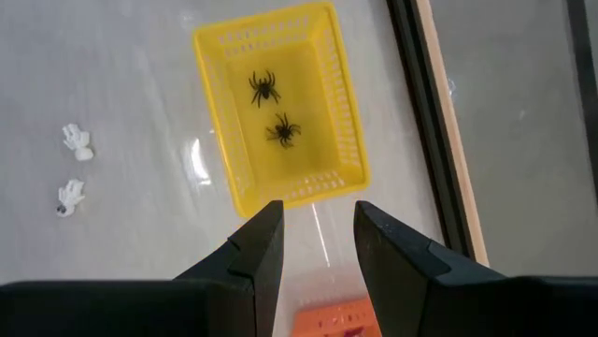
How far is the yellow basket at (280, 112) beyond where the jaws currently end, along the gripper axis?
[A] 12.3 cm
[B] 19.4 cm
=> [B] 19.4 cm
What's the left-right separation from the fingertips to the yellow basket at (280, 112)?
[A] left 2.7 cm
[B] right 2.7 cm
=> [A] left 2.7 cm
